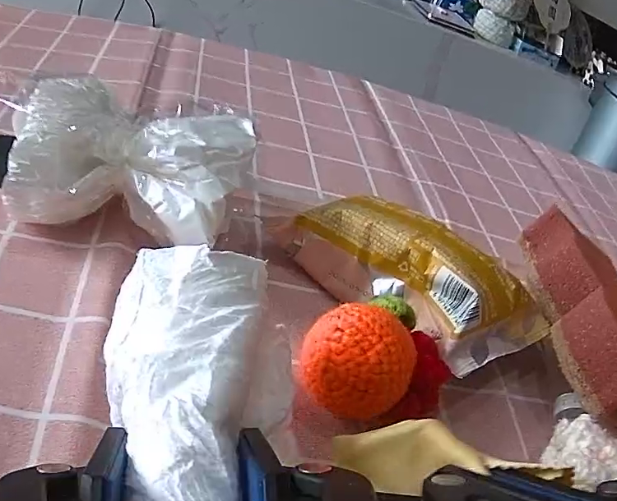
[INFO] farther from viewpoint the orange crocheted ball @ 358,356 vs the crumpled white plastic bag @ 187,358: orange crocheted ball
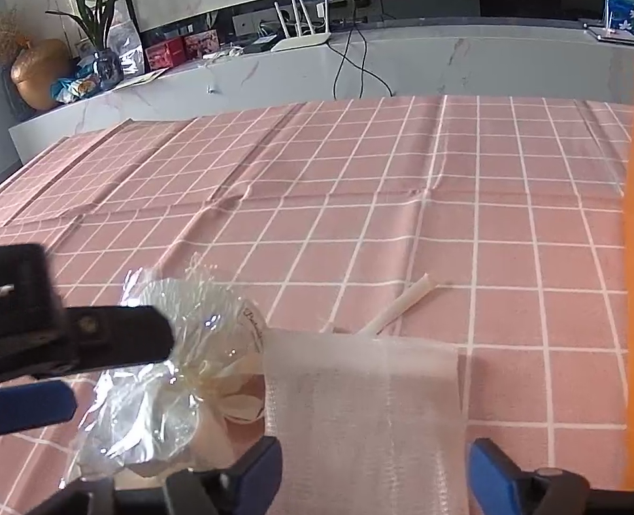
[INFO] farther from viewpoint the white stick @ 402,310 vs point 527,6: point 527,6
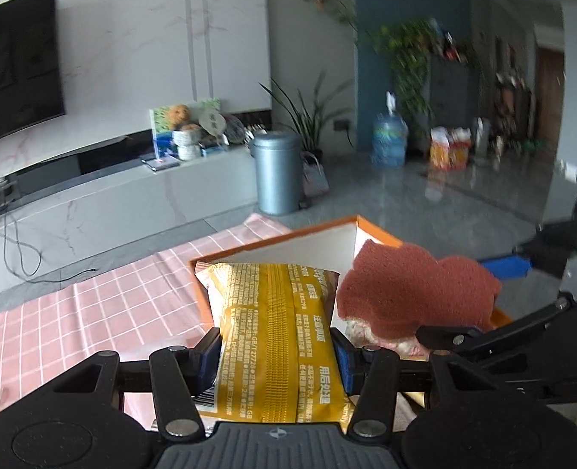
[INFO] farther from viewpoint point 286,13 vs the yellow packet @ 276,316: point 286,13
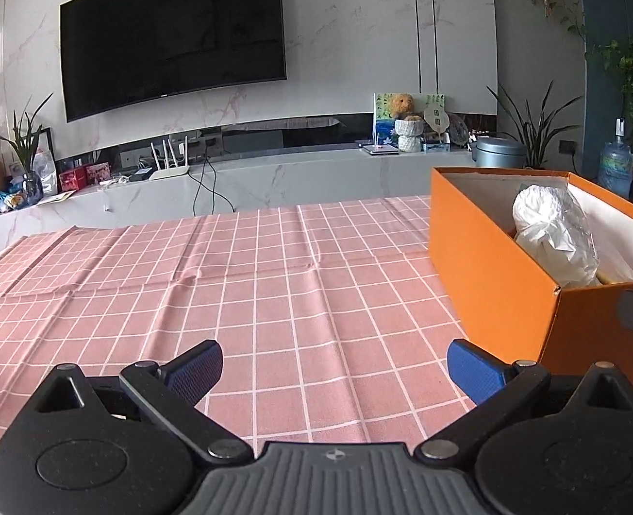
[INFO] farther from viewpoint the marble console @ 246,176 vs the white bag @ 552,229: marble console
